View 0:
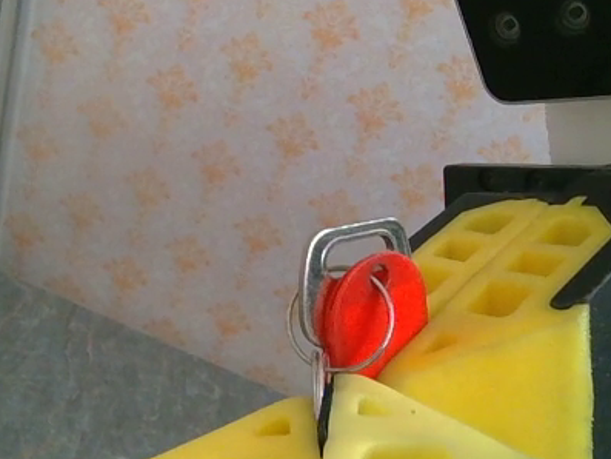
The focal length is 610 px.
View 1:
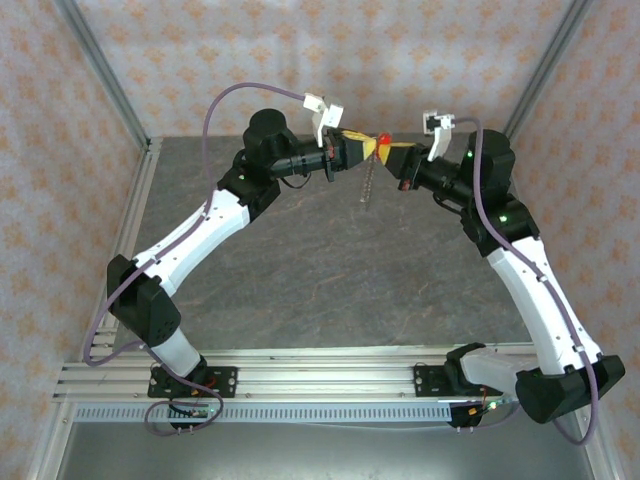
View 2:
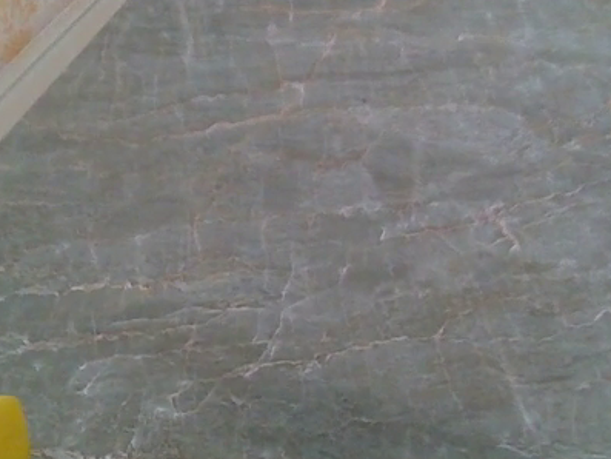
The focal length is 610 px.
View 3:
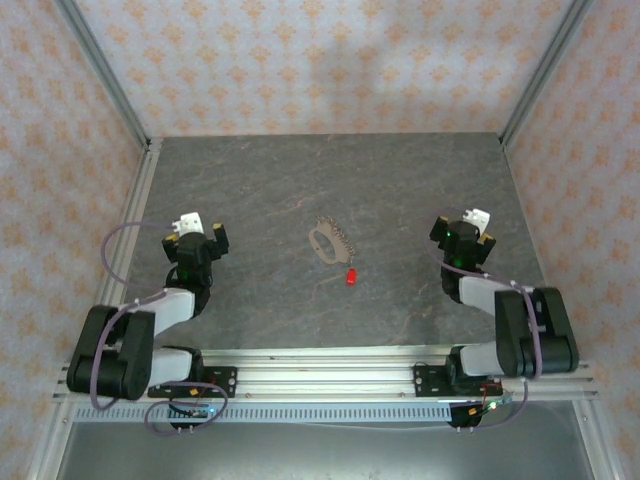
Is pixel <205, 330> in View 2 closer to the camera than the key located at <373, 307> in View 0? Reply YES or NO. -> NO.
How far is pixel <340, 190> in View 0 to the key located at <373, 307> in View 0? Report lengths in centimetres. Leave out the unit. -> 55.9
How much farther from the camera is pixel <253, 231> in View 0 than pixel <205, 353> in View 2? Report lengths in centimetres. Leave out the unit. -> 49.6
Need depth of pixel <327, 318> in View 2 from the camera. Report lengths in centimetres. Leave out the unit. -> 20.8
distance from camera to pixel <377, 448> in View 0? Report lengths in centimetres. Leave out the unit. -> 7.3
